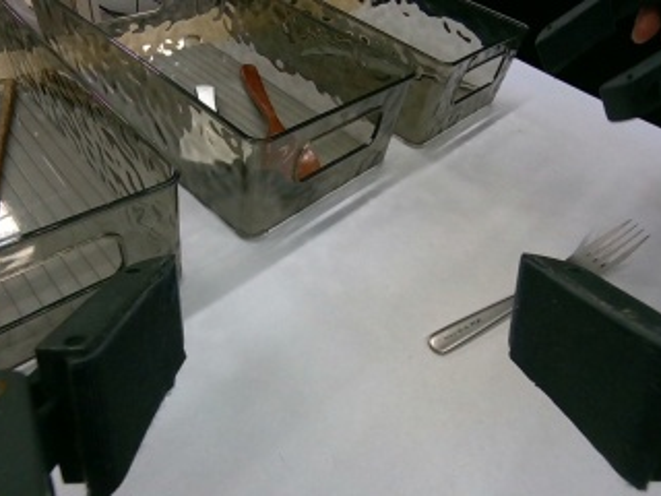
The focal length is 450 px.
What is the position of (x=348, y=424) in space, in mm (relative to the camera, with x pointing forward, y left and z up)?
(216, -8, -85)

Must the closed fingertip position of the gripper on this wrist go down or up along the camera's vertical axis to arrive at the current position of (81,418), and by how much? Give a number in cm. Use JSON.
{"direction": "down", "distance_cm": 1.9}

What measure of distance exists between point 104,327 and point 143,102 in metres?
0.26

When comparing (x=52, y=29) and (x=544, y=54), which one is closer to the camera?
(x=544, y=54)

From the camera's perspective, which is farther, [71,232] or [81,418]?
[71,232]

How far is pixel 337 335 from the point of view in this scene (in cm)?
24.9

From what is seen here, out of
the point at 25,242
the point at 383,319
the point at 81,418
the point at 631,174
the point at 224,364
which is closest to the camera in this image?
the point at 81,418

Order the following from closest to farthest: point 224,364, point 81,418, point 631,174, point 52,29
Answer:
point 81,418 < point 224,364 < point 52,29 < point 631,174

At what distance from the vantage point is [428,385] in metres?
0.24

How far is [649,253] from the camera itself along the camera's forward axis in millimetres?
355

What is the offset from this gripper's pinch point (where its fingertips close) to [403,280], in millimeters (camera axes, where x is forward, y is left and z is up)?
(173, -41, -14)

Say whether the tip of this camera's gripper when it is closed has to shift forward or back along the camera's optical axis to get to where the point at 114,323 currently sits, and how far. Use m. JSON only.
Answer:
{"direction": "back", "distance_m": 0.043}

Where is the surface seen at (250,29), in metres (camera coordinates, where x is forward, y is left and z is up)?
(0.424, 0.076, 0.209)

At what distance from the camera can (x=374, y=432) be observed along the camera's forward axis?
0.22m

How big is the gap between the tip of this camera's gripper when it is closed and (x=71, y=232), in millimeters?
124

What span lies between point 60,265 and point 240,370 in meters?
0.12

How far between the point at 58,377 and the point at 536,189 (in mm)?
392

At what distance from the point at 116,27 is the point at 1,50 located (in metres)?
0.10

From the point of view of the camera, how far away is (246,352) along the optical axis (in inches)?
9.08

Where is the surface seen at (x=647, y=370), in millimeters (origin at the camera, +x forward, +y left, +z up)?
(66, -46, -18)

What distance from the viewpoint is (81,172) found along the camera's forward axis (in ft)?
0.96

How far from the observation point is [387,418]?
22.2 cm

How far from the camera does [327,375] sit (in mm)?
232

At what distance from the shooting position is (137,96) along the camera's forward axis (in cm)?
28.5

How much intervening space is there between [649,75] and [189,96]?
22.7 cm

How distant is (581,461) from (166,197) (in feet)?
0.79

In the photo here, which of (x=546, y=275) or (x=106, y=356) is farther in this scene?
(x=546, y=275)
